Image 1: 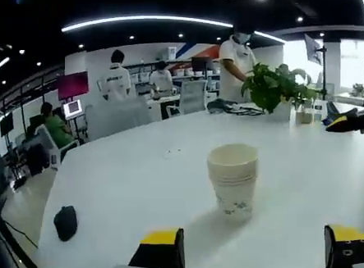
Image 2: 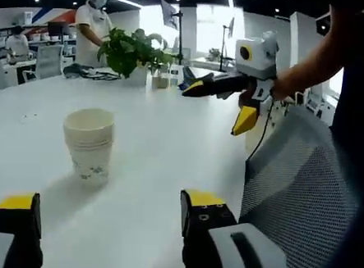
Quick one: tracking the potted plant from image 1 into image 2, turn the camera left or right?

Left.

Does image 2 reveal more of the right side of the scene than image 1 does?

Yes.

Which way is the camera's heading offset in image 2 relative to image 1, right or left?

Right.

